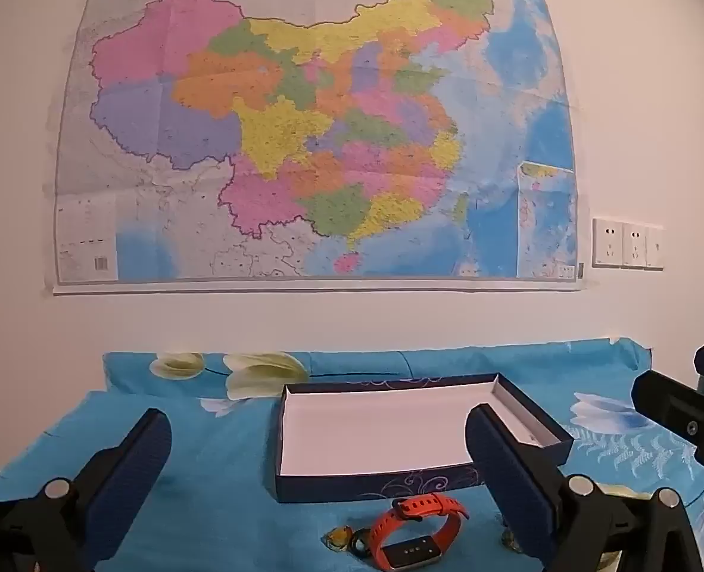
Camera distance of the surface at (165, 92)? Roughly is fine.
18 inches from the camera.
Camera distance of the surface at (284, 258)? Roughly is fine.
20 inches from the camera.
Camera distance of the surface at (143, 535)? Roughly is fine.
8 inches from the camera.
Camera distance of the surface at (476, 132)? Roughly is fine.
20 inches from the camera.
Camera distance of the surface at (15, 175)? Roughly is fine.
17 inches from the camera.
Camera distance of the surface at (145, 396)? Roughly is fine.
17 inches from the camera.
What's the depth to the surface at (394, 409)? Roughly is fine.
17 inches or so.
